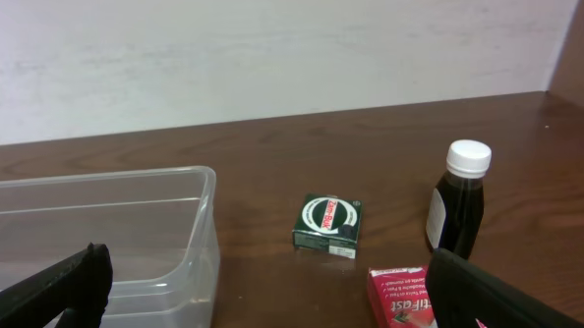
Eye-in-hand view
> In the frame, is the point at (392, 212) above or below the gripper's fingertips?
Above
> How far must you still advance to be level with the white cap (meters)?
0.154 m
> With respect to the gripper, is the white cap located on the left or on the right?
Right
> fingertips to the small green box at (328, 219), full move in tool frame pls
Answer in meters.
Right by 0.060 m, then down by 0.122 m, then forward by 0.196 m
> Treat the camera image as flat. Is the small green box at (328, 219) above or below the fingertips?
Above
